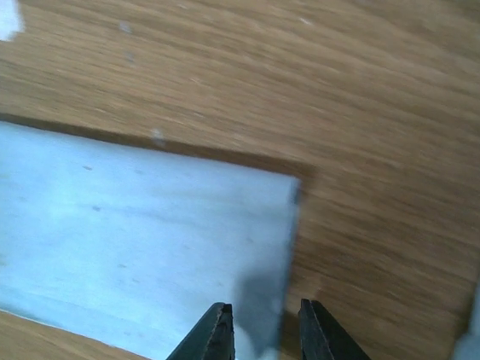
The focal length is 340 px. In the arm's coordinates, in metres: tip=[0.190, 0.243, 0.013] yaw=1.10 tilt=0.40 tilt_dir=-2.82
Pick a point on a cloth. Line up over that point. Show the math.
Cloth: at (144, 230)
Spot straight below the gripper: (269, 315)
Offset right in the image: about -0.042 m
Offset up in the image: about 0.023 m
Image right, in the arm's axes = (cos(yaw), sin(yaw)) = (cos(1.10), sin(1.10)) = (0.454, 0.891)
Image up, in the arm's axes = (-sin(yaw), cos(yaw)) = (-0.891, 0.454)
Move = offset right * image right + offset up * image up = -0.042 * (0.454, 0.891) + 0.023 * (-0.891, 0.454) = (-0.040, -0.027) m
Target = tip + move = (0.190, 0.243) + (-0.040, -0.027) = (0.150, 0.216) m
Length of the move = sqrt((-0.040)^2 + (-0.027)^2) = 0.048 m
Lined up before the move (within 0.02 m)? 0.048 >= 0.02, so no
